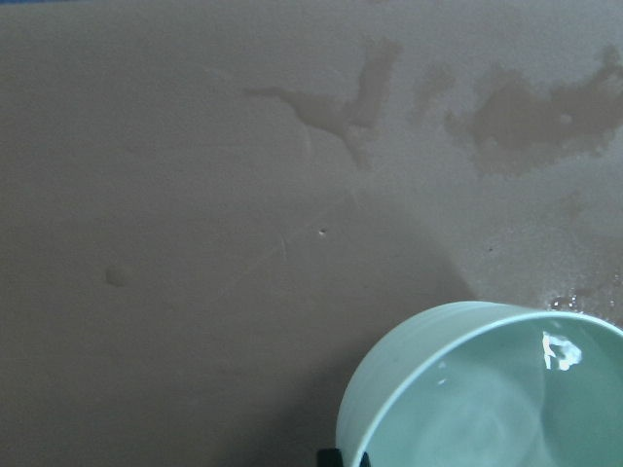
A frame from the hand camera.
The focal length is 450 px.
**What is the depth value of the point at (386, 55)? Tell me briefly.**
Roughly 17 cm from the viewpoint.

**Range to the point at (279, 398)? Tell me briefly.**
Roughly 20 cm.

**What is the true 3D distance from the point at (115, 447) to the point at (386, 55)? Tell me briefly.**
Around 19 cm, point to point.

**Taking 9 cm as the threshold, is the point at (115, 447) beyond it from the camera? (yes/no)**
yes

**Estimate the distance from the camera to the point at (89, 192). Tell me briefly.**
Depth: 17 cm.

